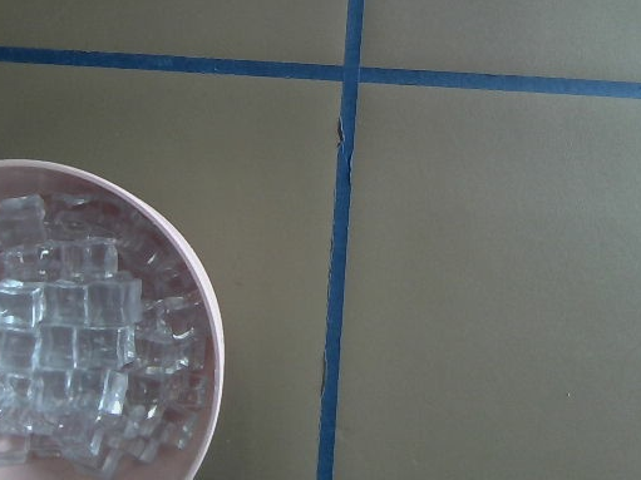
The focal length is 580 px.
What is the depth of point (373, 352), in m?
0.372
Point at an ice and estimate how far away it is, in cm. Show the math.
Location: (14, 301)
Endpoints: (15, 280), (15, 327)
Apparent size = 327 - 280 = 47 px
Actual size ≈ 2.6 cm
Distance = focal length * actual size / apparent size = 580 * 2.6 / 47 = 32.1 cm
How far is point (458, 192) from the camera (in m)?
0.372
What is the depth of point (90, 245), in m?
0.324
